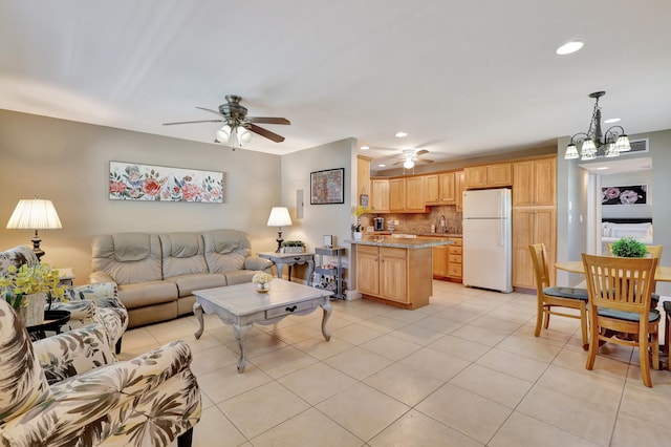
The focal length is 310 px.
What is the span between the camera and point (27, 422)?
3.38ft

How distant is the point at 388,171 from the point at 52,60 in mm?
6864

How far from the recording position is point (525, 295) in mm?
5094

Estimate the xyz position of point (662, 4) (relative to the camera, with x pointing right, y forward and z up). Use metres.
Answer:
(1.93, 1.83, 1.29)

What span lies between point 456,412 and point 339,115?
3190mm

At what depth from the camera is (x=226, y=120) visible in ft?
10.7

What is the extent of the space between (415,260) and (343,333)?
1.54 m

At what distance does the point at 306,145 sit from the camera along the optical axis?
17.5ft

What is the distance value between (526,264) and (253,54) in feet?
16.8

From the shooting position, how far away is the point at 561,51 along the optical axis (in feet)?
7.66

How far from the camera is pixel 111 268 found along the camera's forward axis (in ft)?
12.7

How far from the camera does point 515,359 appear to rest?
2.79 meters

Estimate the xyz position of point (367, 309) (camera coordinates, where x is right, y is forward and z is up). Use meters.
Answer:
(0.45, 4.39, -1.21)

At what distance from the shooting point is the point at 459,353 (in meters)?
2.92

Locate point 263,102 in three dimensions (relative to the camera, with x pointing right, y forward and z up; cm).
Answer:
(-77, 334, 131)

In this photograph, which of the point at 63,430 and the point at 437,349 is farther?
the point at 437,349

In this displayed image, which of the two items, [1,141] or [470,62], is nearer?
[470,62]

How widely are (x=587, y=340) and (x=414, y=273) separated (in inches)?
75.9

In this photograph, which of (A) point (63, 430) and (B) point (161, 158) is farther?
(B) point (161, 158)

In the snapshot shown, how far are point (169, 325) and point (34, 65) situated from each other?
9.15 feet

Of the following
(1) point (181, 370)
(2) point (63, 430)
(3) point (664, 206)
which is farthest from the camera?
(3) point (664, 206)

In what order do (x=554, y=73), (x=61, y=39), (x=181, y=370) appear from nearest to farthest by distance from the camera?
(x=181, y=370) < (x=61, y=39) < (x=554, y=73)

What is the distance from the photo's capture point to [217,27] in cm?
207
